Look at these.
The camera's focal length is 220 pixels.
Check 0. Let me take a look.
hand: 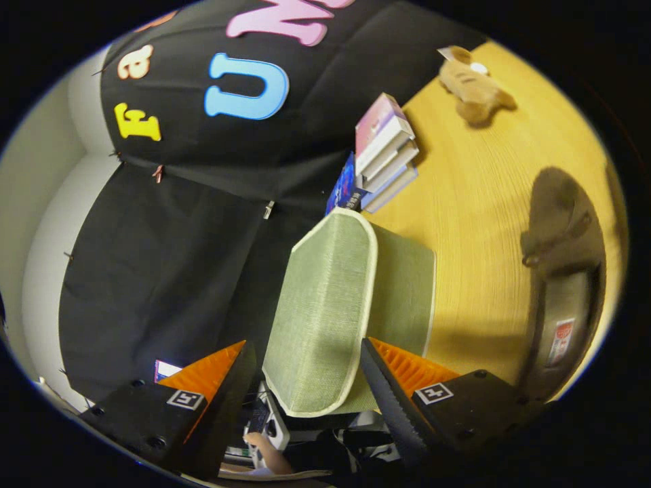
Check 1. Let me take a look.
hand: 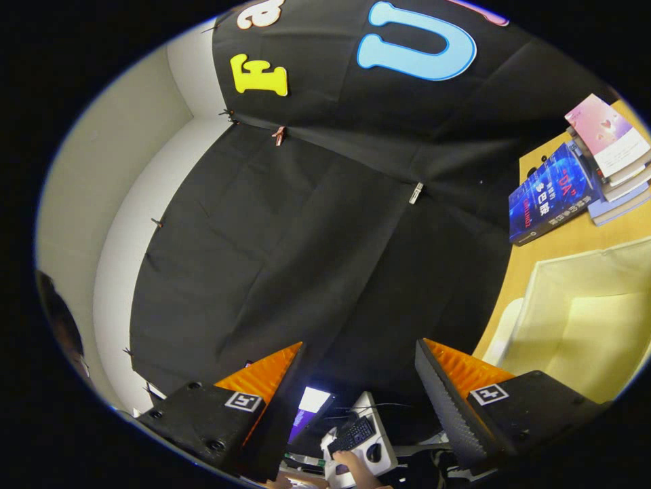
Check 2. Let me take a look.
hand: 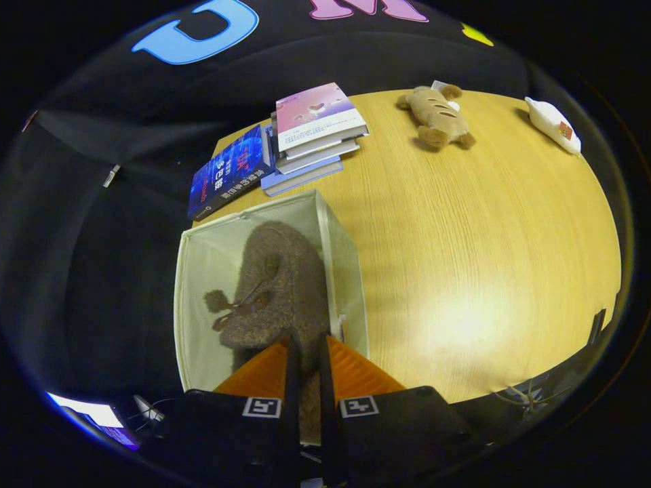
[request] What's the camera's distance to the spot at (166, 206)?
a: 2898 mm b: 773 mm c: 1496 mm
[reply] b
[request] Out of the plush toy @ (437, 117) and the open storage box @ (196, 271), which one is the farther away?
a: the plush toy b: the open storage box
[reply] a
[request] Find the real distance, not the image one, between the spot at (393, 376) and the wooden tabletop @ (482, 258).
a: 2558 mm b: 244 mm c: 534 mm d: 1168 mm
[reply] b
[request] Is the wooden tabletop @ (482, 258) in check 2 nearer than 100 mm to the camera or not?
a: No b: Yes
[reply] a
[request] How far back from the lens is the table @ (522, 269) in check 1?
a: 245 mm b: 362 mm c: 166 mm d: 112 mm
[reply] b
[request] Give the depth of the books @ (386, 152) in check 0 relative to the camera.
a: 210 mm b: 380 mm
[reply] b
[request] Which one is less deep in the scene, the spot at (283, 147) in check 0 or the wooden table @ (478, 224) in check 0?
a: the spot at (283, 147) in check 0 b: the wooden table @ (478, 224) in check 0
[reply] b
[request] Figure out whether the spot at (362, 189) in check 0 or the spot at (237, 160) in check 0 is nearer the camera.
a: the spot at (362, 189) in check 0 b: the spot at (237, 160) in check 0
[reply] a
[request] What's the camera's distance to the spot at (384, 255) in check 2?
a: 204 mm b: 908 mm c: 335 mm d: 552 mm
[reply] c
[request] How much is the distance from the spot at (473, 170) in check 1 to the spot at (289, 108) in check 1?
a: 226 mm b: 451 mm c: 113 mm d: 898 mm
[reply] d
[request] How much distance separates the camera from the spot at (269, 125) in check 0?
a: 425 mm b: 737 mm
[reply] b
